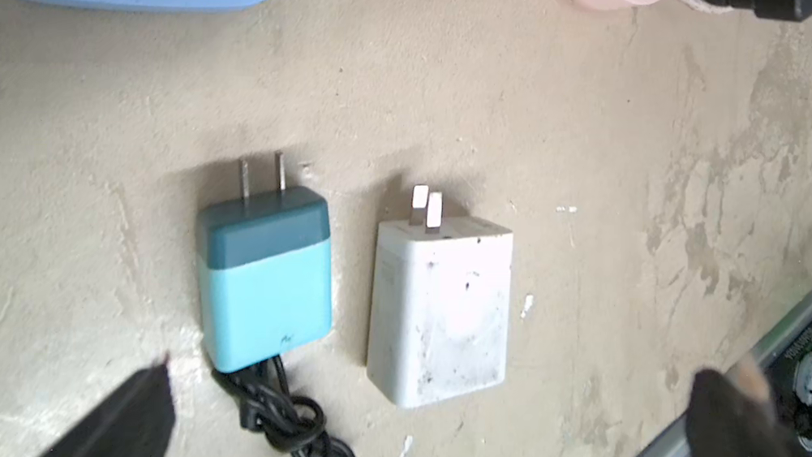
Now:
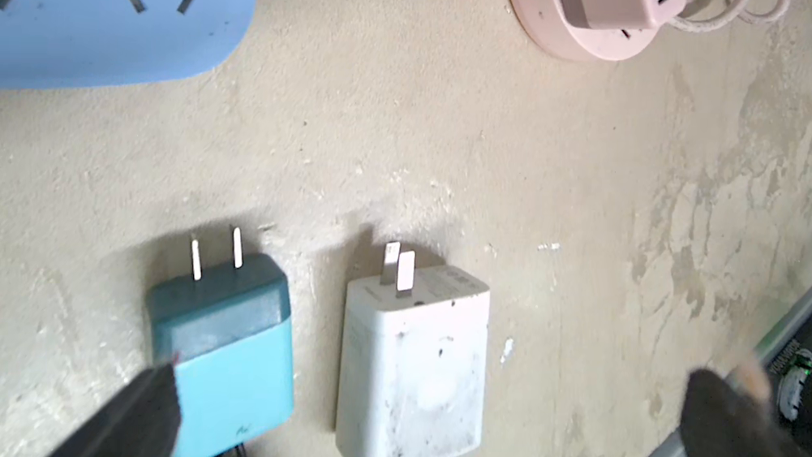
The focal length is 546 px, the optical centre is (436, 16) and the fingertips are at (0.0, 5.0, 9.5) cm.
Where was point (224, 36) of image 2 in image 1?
out of view
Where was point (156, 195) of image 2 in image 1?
[208, 124]
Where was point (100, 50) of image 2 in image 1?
out of view
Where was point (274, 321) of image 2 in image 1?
[315, 238]
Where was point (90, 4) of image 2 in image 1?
out of view
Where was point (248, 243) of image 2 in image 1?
[289, 174]
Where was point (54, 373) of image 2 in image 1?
[115, 280]
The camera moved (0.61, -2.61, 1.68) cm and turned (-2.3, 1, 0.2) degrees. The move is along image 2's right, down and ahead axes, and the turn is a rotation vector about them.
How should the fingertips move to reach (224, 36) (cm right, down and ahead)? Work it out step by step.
Same point in image 1: out of view, so can't triangulate
Estimated depth ≈ 15.7 cm
Right of the camera = (x - centre x) × depth / focal length = (224 - 436) × 15.7 / 546 = -6.1 cm
Down from the camera = (y - centre y) × depth / focal length = (36 - 16) × 15.7 / 546 = 0.6 cm
From the fingertips = (right, down, depth) - fingertips = (-6.1, 0.6, 15.7) - (0.0, 5.0, 9.5) = (-6.1, -4.4, 6.2) cm
Between the fingers? no
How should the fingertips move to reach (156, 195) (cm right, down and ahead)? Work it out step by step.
Same point in image 1: (208, 124)
Lens distortion: small
Without the rotation = (208, 124) rotated by (2.3, -1, -0.2) degrees = (199, 103)
Parallax in y = 103 - 195 = -92 px
Pixels from centre = 103 - 16 = 87 px
Depth = (focal length × move down - pixels from centre × move ahead) / parallax = (546 × (-2.61) - 87 × 1.68) / (-92) = (-1425.06 - 146.16) / (-92) = -1571.22 / (-92) = 17.1 cm
Right of the camera ≈ -8.7 cm
Down from the camera ≈ 5.3 cm
From the fingertips = (right, down, depth) - fingertips = (-8.7, 5.3, 17.1) - (0.0, 5.0, 9.5) = (-8.7, 0.3, 7.6) cm
Between the fingers? no
